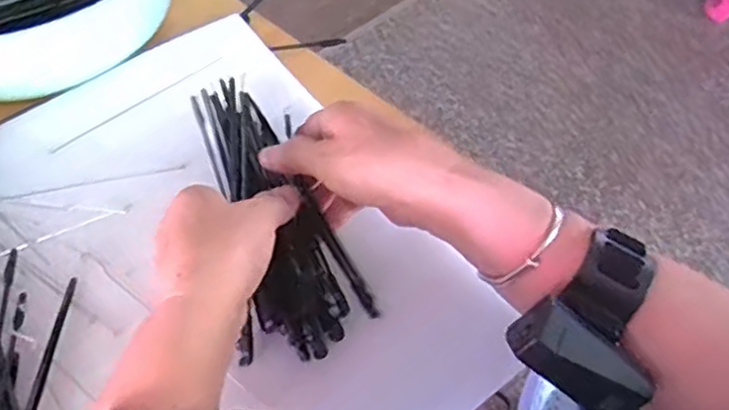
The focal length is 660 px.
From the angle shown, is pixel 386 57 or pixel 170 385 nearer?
pixel 170 385

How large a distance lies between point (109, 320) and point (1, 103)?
22.9 centimetres

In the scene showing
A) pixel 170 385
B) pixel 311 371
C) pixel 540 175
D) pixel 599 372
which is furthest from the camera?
pixel 540 175

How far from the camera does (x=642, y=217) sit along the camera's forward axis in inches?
53.18

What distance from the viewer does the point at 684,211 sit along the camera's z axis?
1369 millimetres

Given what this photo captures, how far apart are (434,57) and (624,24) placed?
0.561 metres

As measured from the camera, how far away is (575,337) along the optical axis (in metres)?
0.316

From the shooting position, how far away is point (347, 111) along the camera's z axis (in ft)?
1.289

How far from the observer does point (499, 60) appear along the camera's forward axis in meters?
1.643

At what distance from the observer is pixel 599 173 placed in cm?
142.9

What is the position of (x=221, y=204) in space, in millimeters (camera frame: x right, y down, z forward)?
(-76, 0, 351)

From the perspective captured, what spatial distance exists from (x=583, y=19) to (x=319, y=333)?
1.642 m

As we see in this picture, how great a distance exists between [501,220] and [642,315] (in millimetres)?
87

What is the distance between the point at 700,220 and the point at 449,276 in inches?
45.73

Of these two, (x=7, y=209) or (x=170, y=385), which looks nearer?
(x=170, y=385)

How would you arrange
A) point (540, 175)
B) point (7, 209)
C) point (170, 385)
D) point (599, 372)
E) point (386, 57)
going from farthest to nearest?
point (386, 57) > point (540, 175) > point (7, 209) > point (599, 372) > point (170, 385)

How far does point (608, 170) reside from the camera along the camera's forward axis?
1.436m

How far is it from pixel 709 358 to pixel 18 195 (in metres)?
0.439

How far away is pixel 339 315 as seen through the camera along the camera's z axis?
39.7cm

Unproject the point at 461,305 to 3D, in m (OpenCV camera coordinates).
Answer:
(0.057, 0.060, 0.392)

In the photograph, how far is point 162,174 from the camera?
18.95 inches

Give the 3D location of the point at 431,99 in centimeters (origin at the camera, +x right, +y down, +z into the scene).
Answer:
(15.9, -25.1, 157.2)

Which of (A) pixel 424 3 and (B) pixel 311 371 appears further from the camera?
(A) pixel 424 3
